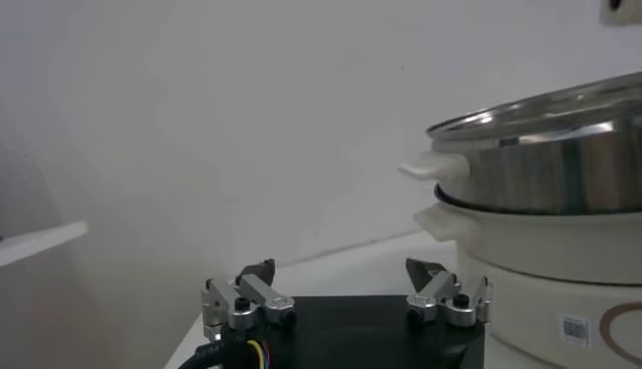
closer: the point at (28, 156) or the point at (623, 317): the point at (623, 317)
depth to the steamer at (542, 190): 24.0 centimeters
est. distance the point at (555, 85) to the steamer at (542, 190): 52.4 centimeters
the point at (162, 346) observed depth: 73.0 centimeters
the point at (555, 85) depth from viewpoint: 63.1 centimeters
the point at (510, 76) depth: 62.7 centimeters
